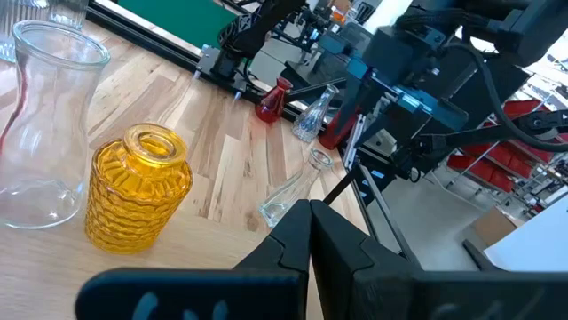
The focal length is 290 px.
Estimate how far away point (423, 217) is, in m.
2.97
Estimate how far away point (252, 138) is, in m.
0.60
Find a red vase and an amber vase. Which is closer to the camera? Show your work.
Red vase: pixel (269, 109), depth ≈ 67.7 cm
Amber vase: pixel (140, 172), depth ≈ 20.0 cm
Compare the depths: 20.0 < 67.7
Closer: amber vase
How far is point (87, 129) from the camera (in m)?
0.38
